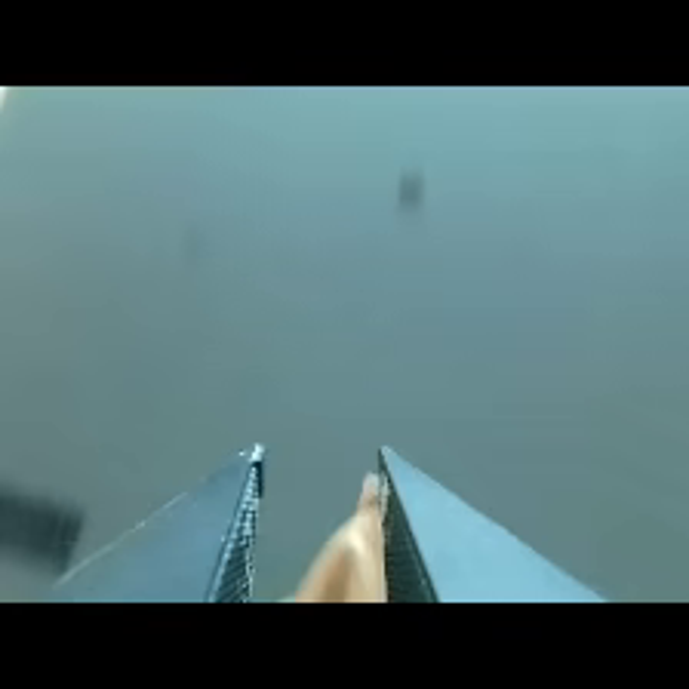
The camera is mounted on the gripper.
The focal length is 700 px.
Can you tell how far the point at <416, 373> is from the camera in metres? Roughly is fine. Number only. 0.40
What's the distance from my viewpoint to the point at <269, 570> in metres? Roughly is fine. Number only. 0.38
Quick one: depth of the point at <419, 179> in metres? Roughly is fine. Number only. 0.44
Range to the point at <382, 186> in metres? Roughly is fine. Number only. 0.44
